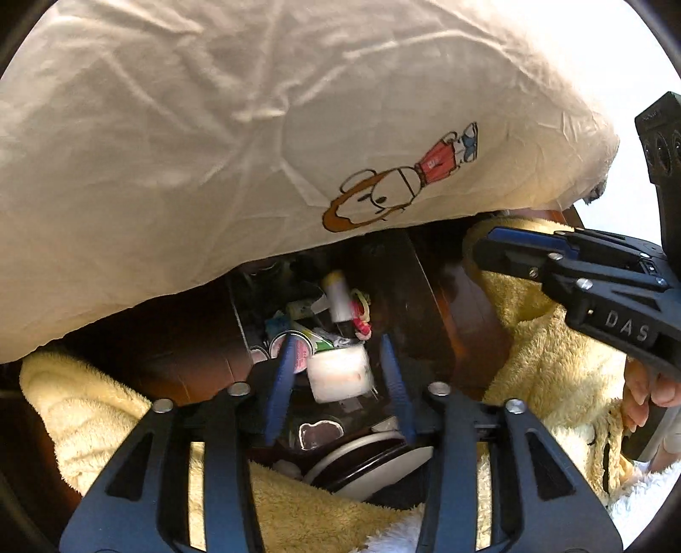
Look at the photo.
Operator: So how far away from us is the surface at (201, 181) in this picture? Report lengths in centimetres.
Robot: About 9.1 centimetres.
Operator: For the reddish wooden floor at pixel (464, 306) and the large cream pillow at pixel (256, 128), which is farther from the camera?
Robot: The reddish wooden floor.
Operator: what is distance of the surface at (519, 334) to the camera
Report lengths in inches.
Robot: About 11.7 inches.
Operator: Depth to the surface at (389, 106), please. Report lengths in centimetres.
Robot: About 9.7 centimetres.
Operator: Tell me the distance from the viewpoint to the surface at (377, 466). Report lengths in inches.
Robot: About 9.4 inches.
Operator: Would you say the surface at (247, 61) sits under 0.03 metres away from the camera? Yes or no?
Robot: No.
